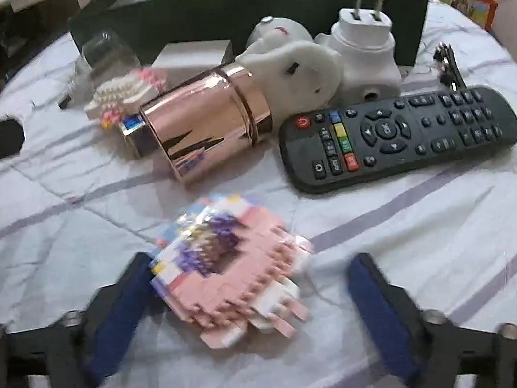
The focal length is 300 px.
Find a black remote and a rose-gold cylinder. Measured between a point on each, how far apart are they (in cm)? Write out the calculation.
Black remote: pixel (330, 150), depth ≈ 13.9 cm
Rose-gold cylinder: pixel (216, 114), depth ≈ 12.9 cm
Gap in the image plane ≈ 5.4 cm
Depth gap = 13.9 - 12.9 = 1.0 cm
Straight-line distance = √(gap in the image plane² + depth gap²) = √(5.4² + 1.0²) = 5.5 cm
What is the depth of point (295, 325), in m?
0.10
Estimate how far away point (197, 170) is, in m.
0.14
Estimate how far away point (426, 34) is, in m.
0.22
